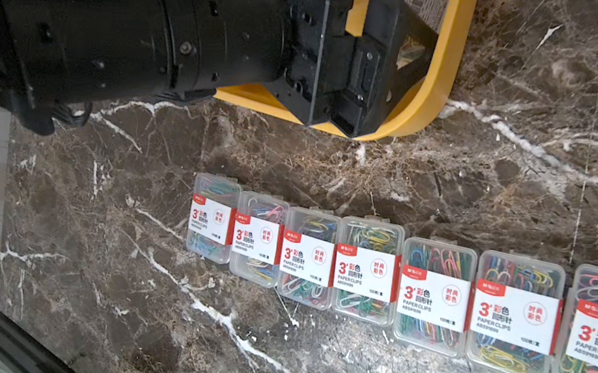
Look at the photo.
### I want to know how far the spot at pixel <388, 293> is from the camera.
26.4 centimetres.

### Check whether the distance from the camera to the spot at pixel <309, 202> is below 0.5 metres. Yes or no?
Yes.

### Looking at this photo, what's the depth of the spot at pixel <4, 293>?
69.2 centimetres.

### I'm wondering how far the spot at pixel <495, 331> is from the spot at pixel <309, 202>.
18.1 centimetres.

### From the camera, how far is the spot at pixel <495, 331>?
21.6 centimetres.

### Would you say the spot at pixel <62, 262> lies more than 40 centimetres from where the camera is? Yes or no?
Yes.

